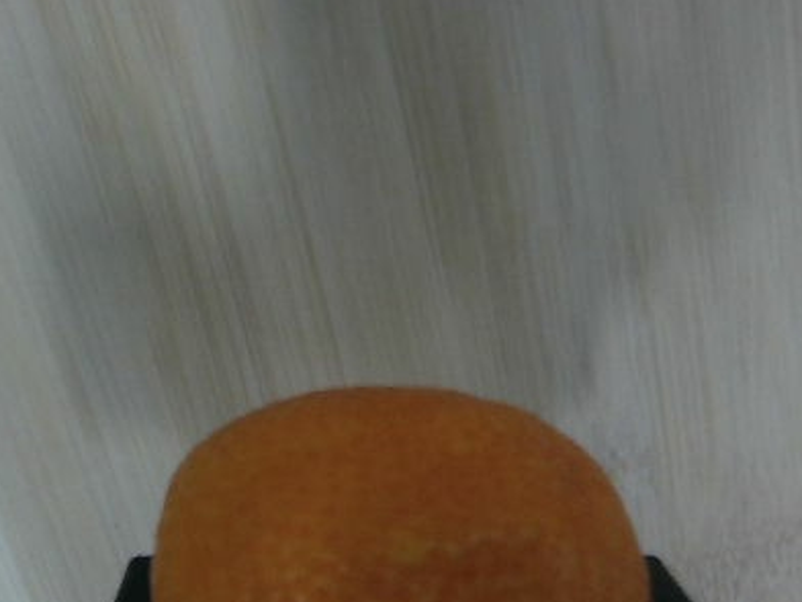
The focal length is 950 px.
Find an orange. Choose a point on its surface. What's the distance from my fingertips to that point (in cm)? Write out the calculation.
Where the fingertips would meet: pixel (389, 599), depth ≈ 16.0 cm
Orange: pixel (395, 568), depth ≈ 11.5 cm
Forward = object depth - fingertip depth = 11.5 - 16.0 = -4.5 cm
Right of the fingertips ≈ -0.3 cm
Down from the fingertips ≈ -2.0 cm
Distance = sqrt(forward^2 + right^2 + down^2) = sqrt((-4.5)^2 + (-0.3)^2 + (-2.0)^2) = 4.9 cm
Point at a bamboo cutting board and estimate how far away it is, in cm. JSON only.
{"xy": [508, 121], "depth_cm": 18.7}
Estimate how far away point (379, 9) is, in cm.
17.9
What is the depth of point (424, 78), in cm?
18.3
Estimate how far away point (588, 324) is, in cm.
20.0
